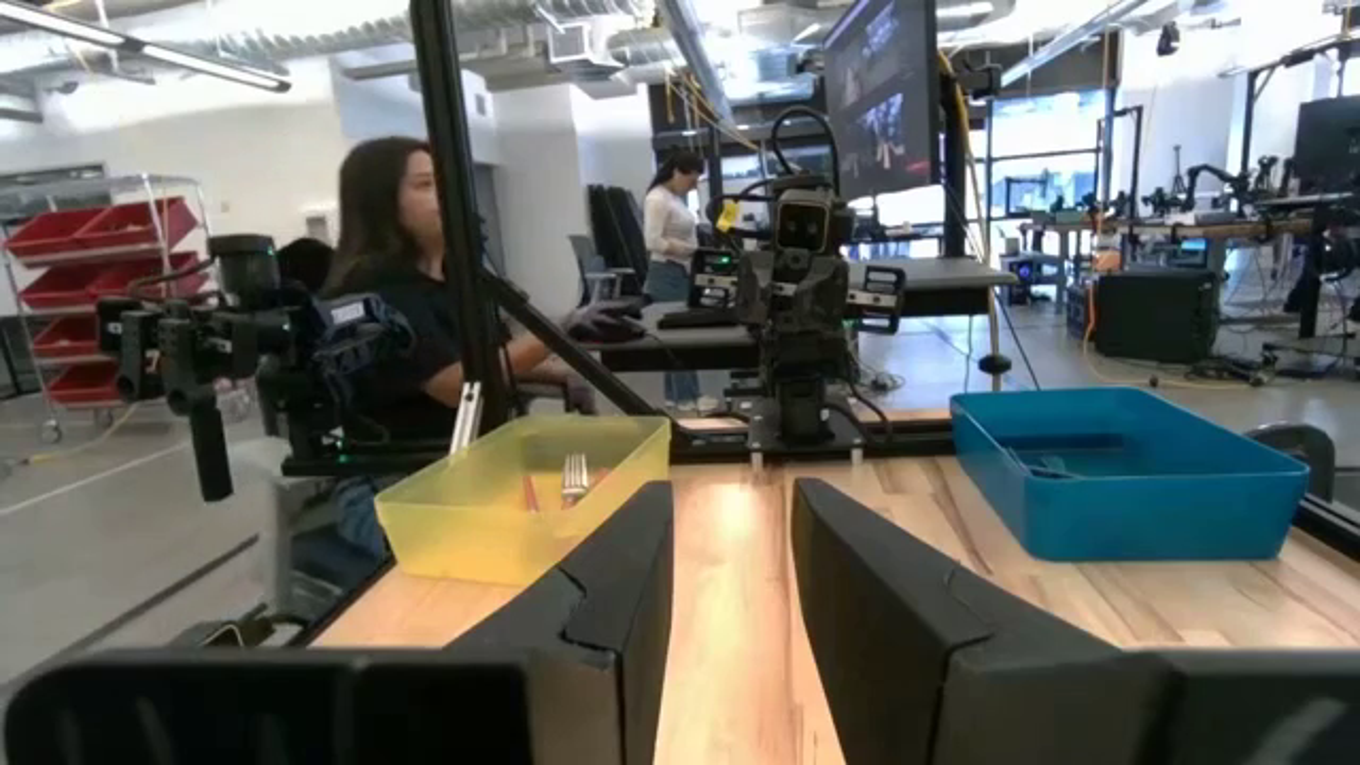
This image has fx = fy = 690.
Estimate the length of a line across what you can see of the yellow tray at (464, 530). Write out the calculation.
True size ≈ 29.8 cm
Edge pixels: (401, 566), (668, 421)
Size in pixels = √((668 - 401)² + (566 - 421)²) = 304 px
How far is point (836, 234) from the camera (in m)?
0.611
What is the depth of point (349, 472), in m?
0.832
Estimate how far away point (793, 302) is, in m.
0.595
